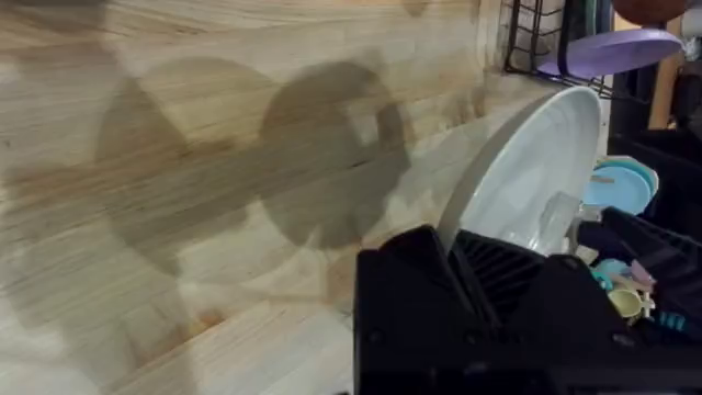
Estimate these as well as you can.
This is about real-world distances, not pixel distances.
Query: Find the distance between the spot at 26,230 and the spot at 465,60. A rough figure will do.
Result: 47 centimeters
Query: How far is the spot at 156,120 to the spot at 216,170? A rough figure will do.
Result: 6 centimeters
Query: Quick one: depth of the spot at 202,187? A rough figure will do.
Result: 31 centimeters
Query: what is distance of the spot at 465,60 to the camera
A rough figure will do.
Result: 50 centimeters
